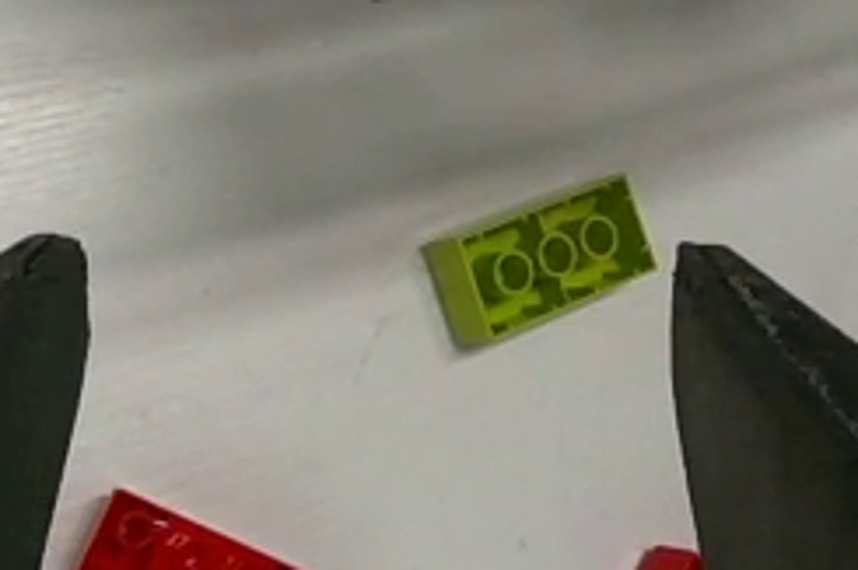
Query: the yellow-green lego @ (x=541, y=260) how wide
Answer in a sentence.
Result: The yellow-green lego @ (x=541, y=260) has a width of 3.4 cm.
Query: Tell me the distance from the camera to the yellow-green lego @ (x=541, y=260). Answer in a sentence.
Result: The yellow-green lego @ (x=541, y=260) has a depth from the camera of 40.4 cm.
